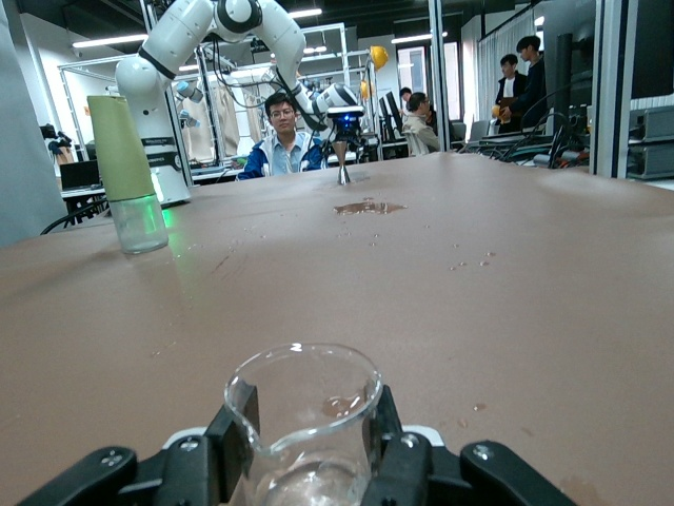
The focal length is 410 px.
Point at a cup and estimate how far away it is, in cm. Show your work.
Location: (312, 453)
Endpoints: (237, 424), (373, 424)
Size in pixels = 373 − 237 = 136 px
Real size ≈ 4.4 cm
Distance = focal length × real size / size in pixels = 410 × 4.4 / 136 = 13.3 cm
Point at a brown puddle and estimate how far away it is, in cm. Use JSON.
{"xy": [380, 208], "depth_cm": 73.3}
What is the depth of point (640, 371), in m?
0.209
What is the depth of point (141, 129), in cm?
110.6
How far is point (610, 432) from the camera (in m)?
0.173
